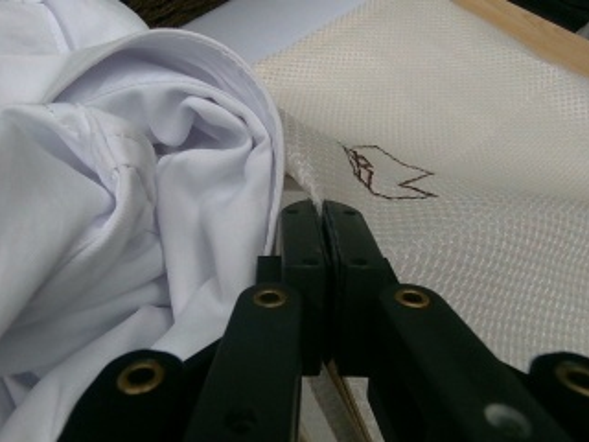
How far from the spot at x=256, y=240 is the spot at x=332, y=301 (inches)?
I get 1.4 inches.
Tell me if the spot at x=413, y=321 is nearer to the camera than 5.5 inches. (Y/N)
Y
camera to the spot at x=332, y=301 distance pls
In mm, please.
It's about 83 millimeters away.
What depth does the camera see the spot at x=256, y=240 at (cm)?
Looks like 11.2 centimeters.
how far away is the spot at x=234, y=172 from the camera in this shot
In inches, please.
Depth: 5.4 inches.
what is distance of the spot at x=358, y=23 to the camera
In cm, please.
Depth: 31.5 centimeters.
